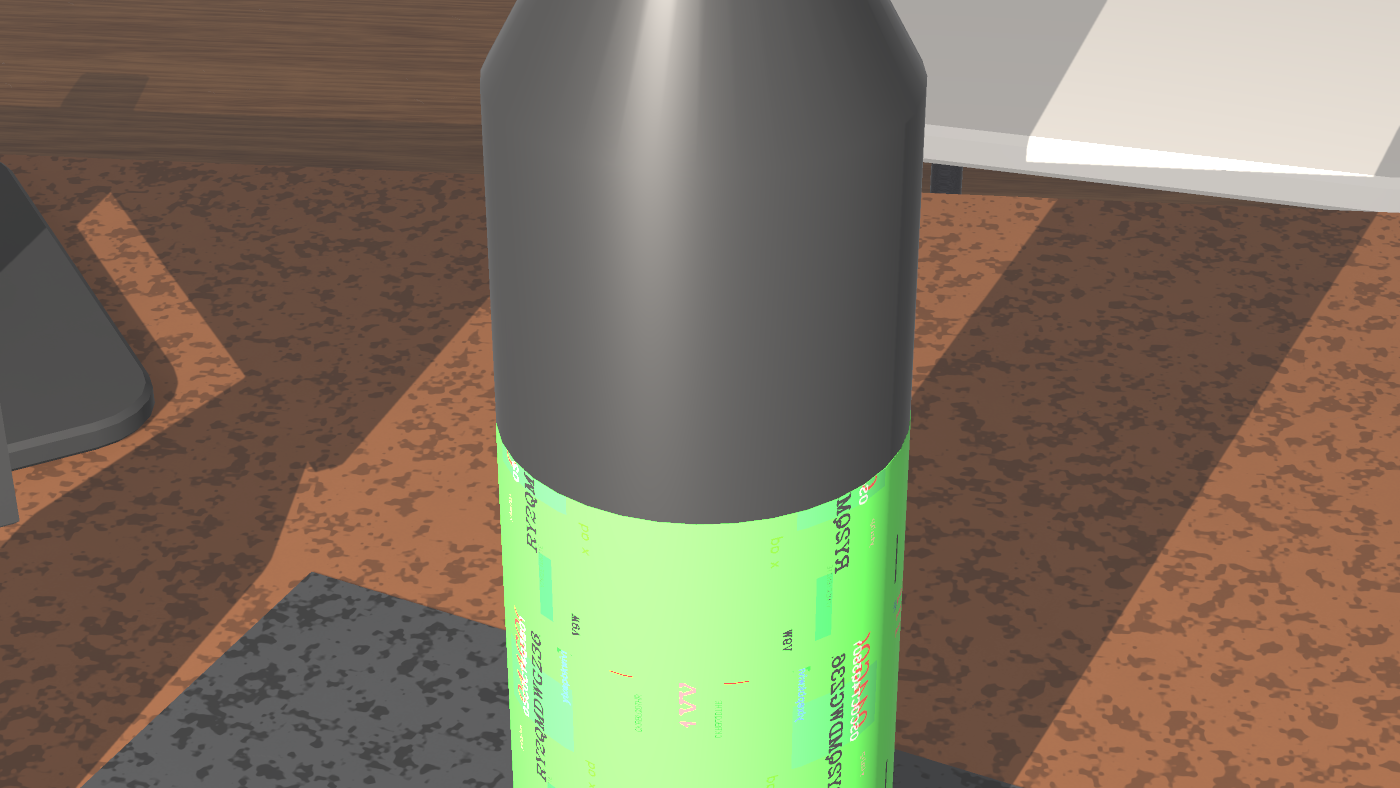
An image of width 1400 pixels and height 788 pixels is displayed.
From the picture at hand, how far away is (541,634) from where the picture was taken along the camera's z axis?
1.794 feet

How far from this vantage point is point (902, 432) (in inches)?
21.07

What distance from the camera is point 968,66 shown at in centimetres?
192.3

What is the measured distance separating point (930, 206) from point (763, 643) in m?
0.461

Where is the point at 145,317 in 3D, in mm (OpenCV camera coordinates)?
(-192, -27, 897)

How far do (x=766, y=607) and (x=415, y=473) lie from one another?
306mm

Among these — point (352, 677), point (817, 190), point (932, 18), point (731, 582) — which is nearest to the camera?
point (817, 190)

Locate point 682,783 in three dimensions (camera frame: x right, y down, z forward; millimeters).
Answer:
(-4, 82, 547)

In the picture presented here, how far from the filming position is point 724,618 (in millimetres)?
525

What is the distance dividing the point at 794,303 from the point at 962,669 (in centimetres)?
26.0

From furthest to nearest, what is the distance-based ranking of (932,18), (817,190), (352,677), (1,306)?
1. (932,18)
2. (1,306)
3. (352,677)
4. (817,190)

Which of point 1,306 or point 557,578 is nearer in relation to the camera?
point 557,578

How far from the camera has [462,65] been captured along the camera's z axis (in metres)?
3.040

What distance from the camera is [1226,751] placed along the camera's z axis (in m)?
0.696

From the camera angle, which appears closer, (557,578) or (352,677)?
(557,578)

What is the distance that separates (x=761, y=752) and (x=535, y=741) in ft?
0.175

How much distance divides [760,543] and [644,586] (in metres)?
0.026

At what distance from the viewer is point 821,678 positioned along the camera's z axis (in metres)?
0.542

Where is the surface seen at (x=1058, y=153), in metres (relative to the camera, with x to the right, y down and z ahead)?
(0.252, -0.169, 1.816)

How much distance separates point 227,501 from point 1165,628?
287mm

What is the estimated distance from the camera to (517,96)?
48.9 centimetres

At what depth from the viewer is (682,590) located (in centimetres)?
52.1

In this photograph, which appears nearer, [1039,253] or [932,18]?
[1039,253]
